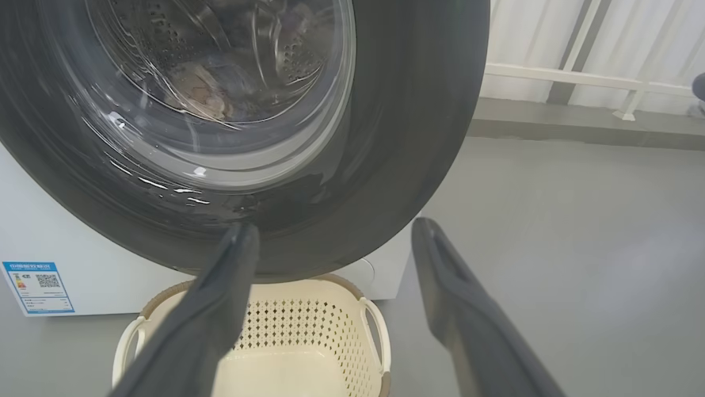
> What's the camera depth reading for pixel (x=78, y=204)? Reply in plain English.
39.0 centimetres, roughly.
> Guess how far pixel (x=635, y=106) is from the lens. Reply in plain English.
Depth: 152.9 centimetres.
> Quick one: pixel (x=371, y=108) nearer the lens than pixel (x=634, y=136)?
yes
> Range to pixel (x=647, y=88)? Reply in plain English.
It's about 141.3 centimetres away.
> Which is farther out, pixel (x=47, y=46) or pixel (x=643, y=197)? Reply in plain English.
It would be pixel (x=643, y=197).
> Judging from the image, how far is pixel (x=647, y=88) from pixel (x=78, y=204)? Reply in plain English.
Roughly 177.4 centimetres in a straight line.
